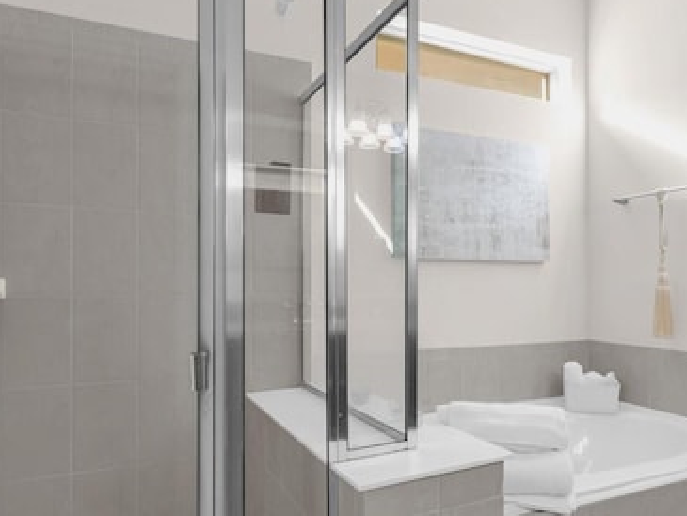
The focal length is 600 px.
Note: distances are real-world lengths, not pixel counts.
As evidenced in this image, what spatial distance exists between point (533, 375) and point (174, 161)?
2.17 metres

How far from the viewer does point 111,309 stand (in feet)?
4.64

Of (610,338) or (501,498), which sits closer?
(501,498)

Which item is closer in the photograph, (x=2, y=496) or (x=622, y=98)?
(x=2, y=496)

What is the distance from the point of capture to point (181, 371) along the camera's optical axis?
55.9 inches

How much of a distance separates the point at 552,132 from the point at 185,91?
2.19 m

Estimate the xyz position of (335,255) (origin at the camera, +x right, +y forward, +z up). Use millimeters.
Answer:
(-14, 1440, 5)

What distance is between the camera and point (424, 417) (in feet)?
7.70

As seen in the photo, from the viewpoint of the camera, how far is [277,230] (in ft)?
4.77

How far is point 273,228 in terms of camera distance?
57.2 inches

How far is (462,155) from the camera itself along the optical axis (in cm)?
279

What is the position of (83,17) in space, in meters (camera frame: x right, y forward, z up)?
(-0.58, 1.43, 0.54)

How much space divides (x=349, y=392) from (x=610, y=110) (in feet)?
7.62

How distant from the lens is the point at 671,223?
266 cm

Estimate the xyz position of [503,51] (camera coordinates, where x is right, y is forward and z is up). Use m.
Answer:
(0.81, 2.98, 1.03)

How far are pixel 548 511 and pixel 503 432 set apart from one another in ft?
0.99

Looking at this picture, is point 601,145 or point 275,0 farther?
point 601,145

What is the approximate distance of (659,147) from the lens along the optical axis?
8.87 feet

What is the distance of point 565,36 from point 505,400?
1.91 meters

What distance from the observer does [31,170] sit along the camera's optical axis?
1339mm

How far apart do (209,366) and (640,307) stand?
223 cm
